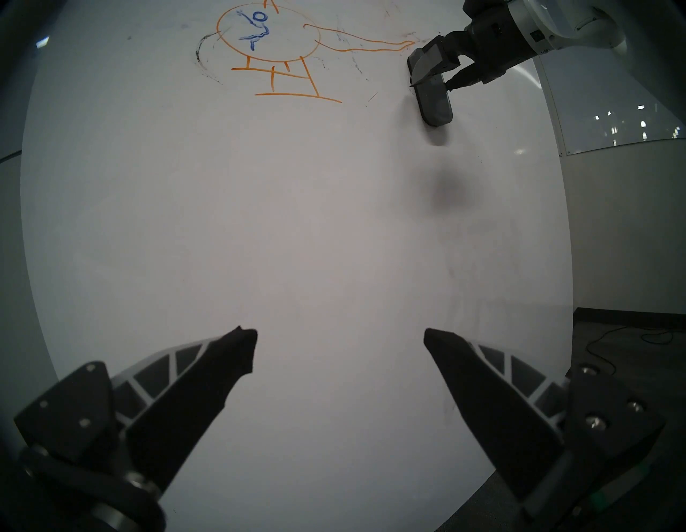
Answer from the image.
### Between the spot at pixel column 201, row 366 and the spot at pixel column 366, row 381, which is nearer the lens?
the spot at pixel column 201, row 366

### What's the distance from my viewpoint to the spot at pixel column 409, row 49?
~37.8 cm

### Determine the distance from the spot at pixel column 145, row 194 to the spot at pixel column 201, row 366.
~20.1 cm

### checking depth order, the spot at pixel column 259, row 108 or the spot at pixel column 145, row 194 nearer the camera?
the spot at pixel column 145, row 194

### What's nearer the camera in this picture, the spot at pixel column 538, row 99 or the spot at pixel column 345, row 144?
the spot at pixel column 345, row 144

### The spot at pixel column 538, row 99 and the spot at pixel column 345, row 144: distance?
~78.6 cm

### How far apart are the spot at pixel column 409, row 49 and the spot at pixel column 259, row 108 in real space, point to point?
~29.8 cm

